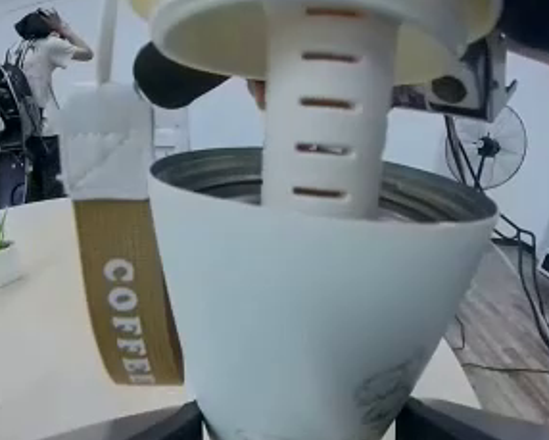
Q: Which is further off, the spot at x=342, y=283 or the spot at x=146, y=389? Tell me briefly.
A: Probably the spot at x=146, y=389.
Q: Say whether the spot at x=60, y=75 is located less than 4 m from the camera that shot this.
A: Yes.
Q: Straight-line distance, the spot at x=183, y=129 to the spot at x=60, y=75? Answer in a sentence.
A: I'd say 1.31 m.
